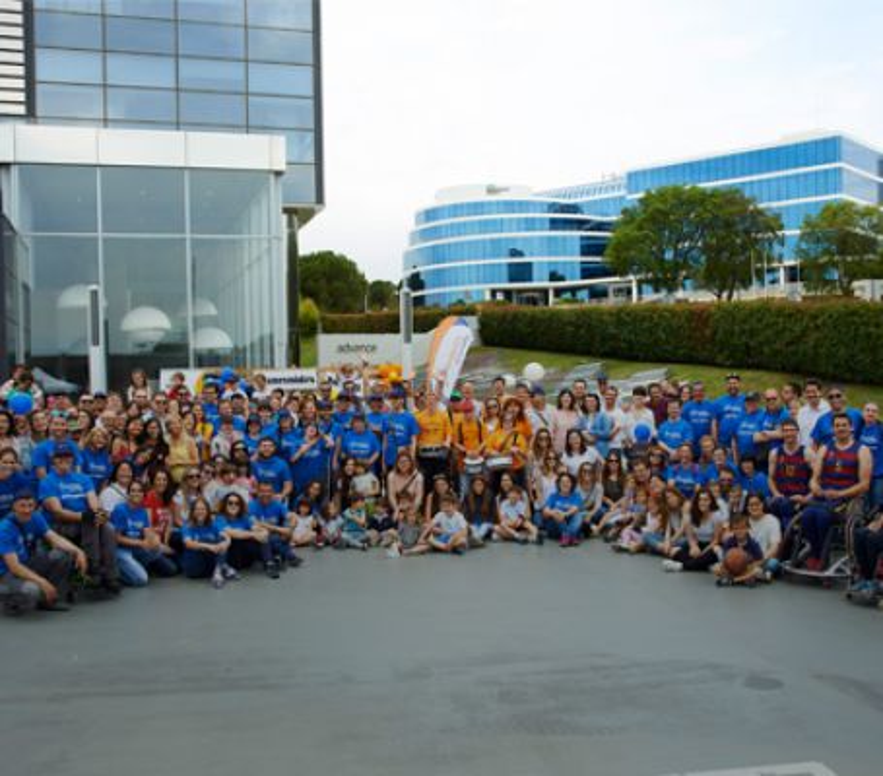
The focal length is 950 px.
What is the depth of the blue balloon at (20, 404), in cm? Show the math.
Edge pixels: (6, 403), (34, 403)
True size: about 31.0 cm
Apparent size = 34 - 6 = 28 px
Depth = focal length * true size / apparent size = 950 * 31.0 / 28 = 1051.8 cm
